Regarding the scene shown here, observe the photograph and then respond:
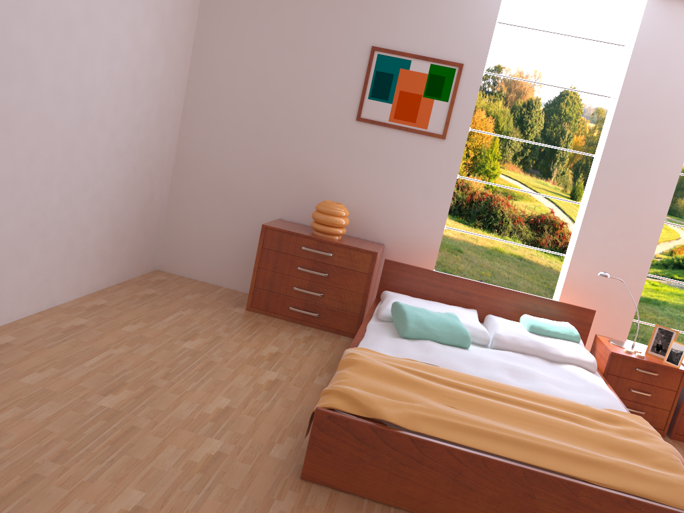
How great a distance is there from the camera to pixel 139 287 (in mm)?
4128

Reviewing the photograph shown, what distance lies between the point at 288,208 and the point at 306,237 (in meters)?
0.50

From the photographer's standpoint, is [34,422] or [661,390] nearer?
[34,422]

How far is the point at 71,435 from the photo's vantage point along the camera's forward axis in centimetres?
222

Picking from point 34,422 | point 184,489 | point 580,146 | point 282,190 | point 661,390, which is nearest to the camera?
point 184,489

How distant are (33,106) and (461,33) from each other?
2.68 metres

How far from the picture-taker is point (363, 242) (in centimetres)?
421

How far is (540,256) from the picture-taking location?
20.2ft

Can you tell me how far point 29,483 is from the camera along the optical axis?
1913 mm

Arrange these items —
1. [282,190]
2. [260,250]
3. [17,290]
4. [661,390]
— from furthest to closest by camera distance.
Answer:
[282,190], [260,250], [661,390], [17,290]

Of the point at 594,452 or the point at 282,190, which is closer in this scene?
the point at 594,452

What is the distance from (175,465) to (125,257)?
2.26 m

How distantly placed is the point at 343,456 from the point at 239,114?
289 cm

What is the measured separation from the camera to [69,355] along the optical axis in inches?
113

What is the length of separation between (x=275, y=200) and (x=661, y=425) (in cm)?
292

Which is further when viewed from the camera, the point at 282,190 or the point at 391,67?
the point at 282,190

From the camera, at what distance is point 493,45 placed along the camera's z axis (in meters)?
5.91

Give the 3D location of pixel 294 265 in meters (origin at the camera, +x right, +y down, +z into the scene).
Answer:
(-0.32, 0.06, 4.03)

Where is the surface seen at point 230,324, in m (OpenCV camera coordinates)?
(-0.71, 0.43, 3.79)

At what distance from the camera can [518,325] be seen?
375 centimetres

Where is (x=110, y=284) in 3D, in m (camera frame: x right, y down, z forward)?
(-1.57, 0.19, 4.01)

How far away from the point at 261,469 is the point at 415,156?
2580 millimetres

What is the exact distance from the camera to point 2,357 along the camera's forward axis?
2700 millimetres
